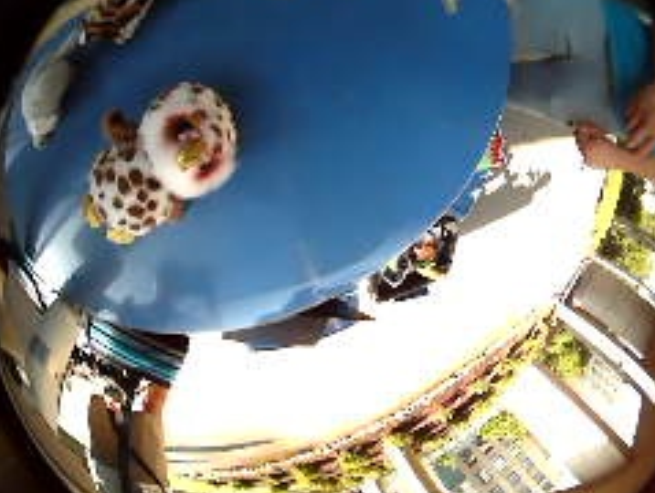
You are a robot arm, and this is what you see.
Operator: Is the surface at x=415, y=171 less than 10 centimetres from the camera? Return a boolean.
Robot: false
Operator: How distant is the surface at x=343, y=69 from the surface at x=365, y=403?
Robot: about 354.7 centimetres
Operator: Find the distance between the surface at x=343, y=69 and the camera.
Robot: about 17.9 centimetres
